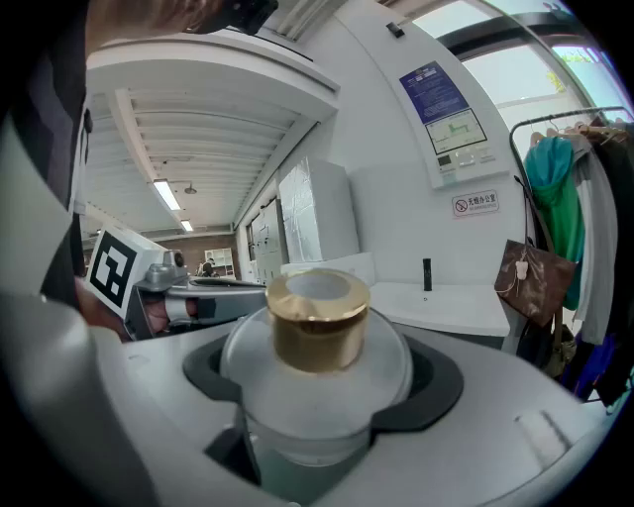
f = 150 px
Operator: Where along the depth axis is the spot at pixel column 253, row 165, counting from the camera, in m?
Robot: 2.090 meters, roughly.
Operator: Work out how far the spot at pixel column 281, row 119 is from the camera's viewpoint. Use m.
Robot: About 1.323 meters.
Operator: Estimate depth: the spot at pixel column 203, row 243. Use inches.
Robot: Roughly 152.9 inches from the viewpoint.
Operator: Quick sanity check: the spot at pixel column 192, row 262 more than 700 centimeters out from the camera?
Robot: no
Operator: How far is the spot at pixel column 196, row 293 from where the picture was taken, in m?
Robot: It's roughly 0.112 meters from the lens.
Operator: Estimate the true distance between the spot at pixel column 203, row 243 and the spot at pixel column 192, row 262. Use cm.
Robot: Just about 68.2 centimeters.
